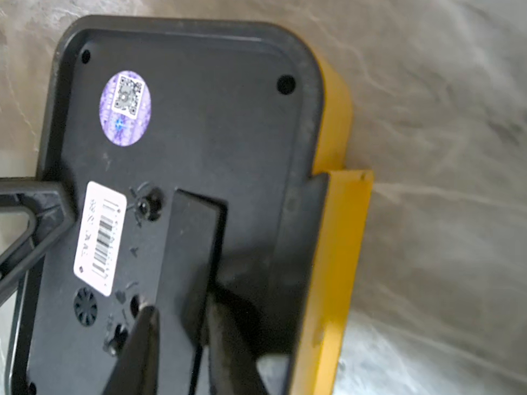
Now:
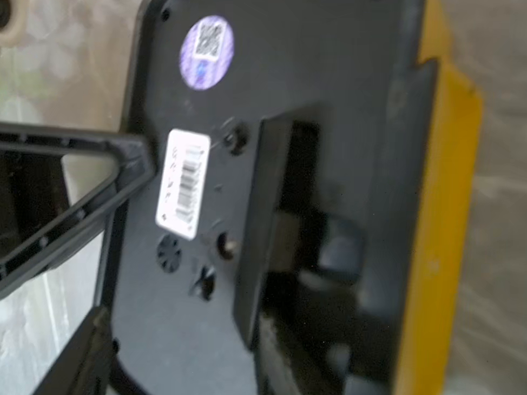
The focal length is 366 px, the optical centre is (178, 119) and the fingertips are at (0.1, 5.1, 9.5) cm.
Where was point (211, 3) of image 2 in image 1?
[130, 56]
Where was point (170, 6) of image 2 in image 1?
[89, 49]
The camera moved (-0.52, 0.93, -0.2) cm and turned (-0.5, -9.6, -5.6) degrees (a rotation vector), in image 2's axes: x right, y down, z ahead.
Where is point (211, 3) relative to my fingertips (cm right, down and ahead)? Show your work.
Same point in image 1: (130, 56)
Lens distortion: small, but non-square pixels can throw off triangulation
Depth ≈ 12.8 cm
Right of the camera ≈ 1.2 cm
Down from the camera ≈ -3.8 cm
From the fingertips = (right, down, depth) − fingertips = (1.2, -3.8, 12.8) − (0.1, 5.1, 9.5) = (1.1, -8.9, 3.3) cm
Would the fingertips close on that exact spot? no
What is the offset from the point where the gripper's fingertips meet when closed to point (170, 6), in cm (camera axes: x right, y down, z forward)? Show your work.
Same point in image 1: (89, 49)
Lens distortion: small, but non-square pixels can throw off triangulation
Depth ≈ 14.4 cm
Right of the camera ≈ -0.3 cm
Down from the camera ≈ -4.1 cm
From the fingertips = (right, down, depth) − fingertips = (-0.3, -4.1, 14.4) − (0.1, 5.1, 9.5) = (-0.4, -9.2, 4.9) cm
Would the fingertips close on that exact spot? no
